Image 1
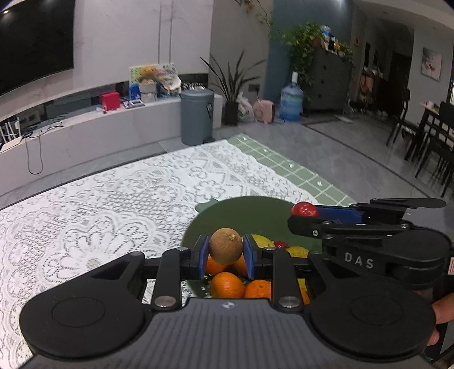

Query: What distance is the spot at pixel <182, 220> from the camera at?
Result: About 36.7cm.
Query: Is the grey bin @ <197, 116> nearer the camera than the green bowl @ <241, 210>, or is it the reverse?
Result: The green bowl.
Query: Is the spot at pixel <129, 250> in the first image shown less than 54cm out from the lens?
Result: Yep.
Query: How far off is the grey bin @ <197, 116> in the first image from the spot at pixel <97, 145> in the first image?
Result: About 75.9cm.
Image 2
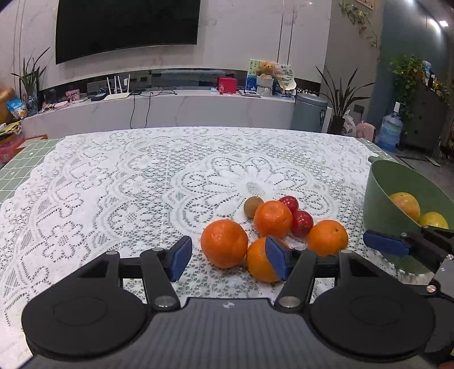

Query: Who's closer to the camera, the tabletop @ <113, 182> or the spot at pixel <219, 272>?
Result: The spot at pixel <219, 272>.
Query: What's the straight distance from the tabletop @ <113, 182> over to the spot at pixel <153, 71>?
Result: About 156.0cm.
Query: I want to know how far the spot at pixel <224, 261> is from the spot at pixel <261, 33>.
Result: About 183.7cm.
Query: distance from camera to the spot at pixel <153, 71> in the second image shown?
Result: About 146.2cm.
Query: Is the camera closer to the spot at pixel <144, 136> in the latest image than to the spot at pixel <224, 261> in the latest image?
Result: Nope.
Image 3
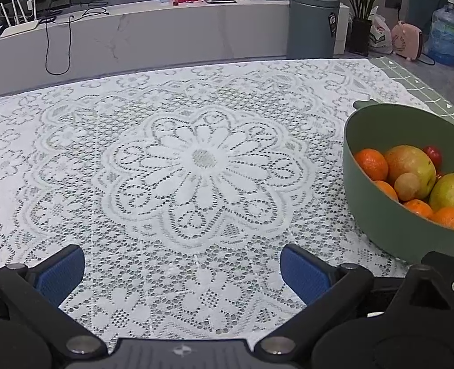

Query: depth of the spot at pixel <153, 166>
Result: About 38.3cm.
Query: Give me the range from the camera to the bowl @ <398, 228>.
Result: About 24.6cm.
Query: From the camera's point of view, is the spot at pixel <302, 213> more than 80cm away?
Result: Nope.
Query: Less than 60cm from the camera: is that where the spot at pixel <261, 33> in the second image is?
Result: Nope.
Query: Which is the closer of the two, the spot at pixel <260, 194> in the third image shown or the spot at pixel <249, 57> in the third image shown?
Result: The spot at pixel <260, 194> in the third image shown.
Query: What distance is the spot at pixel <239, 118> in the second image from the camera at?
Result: About 155.0cm.
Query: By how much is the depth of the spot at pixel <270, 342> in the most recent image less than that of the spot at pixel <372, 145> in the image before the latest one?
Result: 52.7cm.
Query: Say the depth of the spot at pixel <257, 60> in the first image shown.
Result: About 196.6cm.
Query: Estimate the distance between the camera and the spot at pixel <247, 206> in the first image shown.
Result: About 30.5cm.
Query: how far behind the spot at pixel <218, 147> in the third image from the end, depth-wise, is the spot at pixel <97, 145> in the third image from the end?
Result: About 66.9cm.
